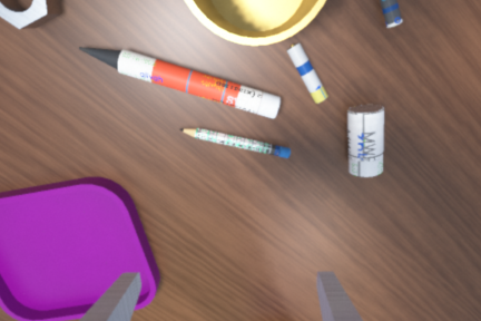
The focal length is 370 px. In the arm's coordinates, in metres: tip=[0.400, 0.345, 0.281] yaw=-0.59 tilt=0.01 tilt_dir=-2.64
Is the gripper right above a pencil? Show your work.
Pencil: at (238, 142)
Going straight down, the gripper lands at: (246, 130)
Error right in the picture ≈ -0.006 m
Error up in the picture ≈ -0.008 m
Picture right, in the arm's axes = (cos(yaw), sin(yaw)) = (cos(-0.59), sin(-0.59)) = (0.831, -0.556)
Picture up, in the arm's axes = (-sin(yaw), cos(yaw)) = (0.556, 0.831)
Move = error right * picture right + error up * picture up = -0.006 * (0.831, -0.556) + (-0.008) * (0.556, 0.831) = (-0.009, -0.003) m
Goal = tip + move = (0.400, 0.345) + (-0.009, -0.003) = (0.391, 0.342) m
Distance to move = sqrt((-0.009)^2 + (-0.003)^2) = 0.009 m
Lined up (within 0.02 m)? 0.009 < 0.02, so yes
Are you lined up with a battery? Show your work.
Battery: at (307, 73)
Going straight down, the gripper lands at: (246, 130)
Error right in the picture ≈ 0.045 m
Error up in the picture ≈ 0.044 m
Picture right, in the arm's axes = (cos(yaw), sin(yaw)) = (cos(-0.59), sin(-0.59)) = (0.831, -0.556)
Picture up, in the arm's axes = (-sin(yaw), cos(yaw)) = (0.556, 0.831)
Move = error right * picture right + error up * picture up = 0.045 * (0.831, -0.556) + 0.044 * (0.556, 0.831) = (0.062, 0.012) m
Goal = tip + move = (0.400, 0.345) + (0.062, 0.012) = (0.462, 0.357) m
Distance to move = sqrt(0.062^2 + 0.012^2) = 0.063 m
Lined up (within 0.02 m)? 0.063 >= 0.02, so no
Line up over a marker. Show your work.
Marker: at (187, 80)
Going straight down, the gripper lands at: (246, 130)
Error right in the picture ≈ -0.040 m
Error up in the picture ≈ 0.040 m
Picture right, in the arm's axes = (cos(yaw), sin(yaw)) = (cos(-0.59), sin(-0.59)) = (0.831, -0.556)
Picture up, in the arm's axes = (-sin(yaw), cos(yaw)) = (0.556, 0.831)
Move = error right * picture right + error up * picture up = -0.040 * (0.831, -0.556) + 0.040 * (0.556, 0.831) = (-0.011, 0.055) m
Goal = tip + move = (0.400, 0.345) + (-0.011, 0.055) = (0.389, 0.400) m
Distance to move = sqrt((-0.011)^2 + 0.055^2) = 0.056 m
Lined up before moving (within 0.02 m)? 0.056 >= 0.02, so no
